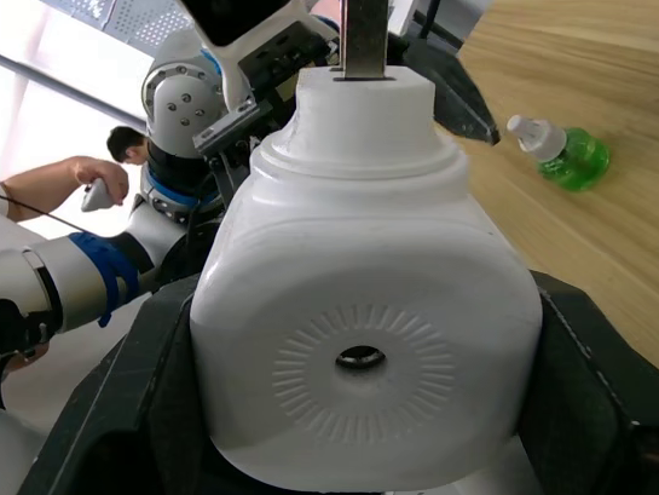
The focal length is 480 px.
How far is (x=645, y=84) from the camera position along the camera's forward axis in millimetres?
401

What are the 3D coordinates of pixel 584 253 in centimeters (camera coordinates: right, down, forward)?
(20.6, 0.5, 39.0)

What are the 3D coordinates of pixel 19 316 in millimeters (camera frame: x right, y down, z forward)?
(-187, 42, 279)

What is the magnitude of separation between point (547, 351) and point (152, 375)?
0.060 m

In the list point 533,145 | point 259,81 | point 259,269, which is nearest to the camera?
point 259,269

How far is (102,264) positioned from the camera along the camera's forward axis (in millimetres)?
317

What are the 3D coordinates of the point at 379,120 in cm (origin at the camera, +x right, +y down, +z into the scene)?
(0.7, -1.9, 7.0)

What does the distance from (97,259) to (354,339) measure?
0.289 meters

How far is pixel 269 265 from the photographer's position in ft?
0.220

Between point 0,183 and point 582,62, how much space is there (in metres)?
0.843

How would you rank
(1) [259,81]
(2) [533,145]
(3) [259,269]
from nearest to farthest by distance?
(3) [259,269] → (1) [259,81] → (2) [533,145]

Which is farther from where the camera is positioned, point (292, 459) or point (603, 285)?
point (603, 285)

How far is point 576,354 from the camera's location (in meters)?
0.068

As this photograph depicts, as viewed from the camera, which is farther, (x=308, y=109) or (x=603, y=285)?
(x=603, y=285)

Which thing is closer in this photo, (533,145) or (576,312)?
(576,312)

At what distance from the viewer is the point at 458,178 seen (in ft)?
0.249

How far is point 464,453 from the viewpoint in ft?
0.276

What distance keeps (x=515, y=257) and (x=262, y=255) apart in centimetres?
3.8

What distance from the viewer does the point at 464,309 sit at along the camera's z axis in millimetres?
71

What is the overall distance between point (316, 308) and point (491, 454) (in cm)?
4.4

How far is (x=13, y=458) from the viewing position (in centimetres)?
23.0

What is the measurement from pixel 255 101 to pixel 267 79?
0.40 inches

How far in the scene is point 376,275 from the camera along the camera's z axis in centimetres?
6.8
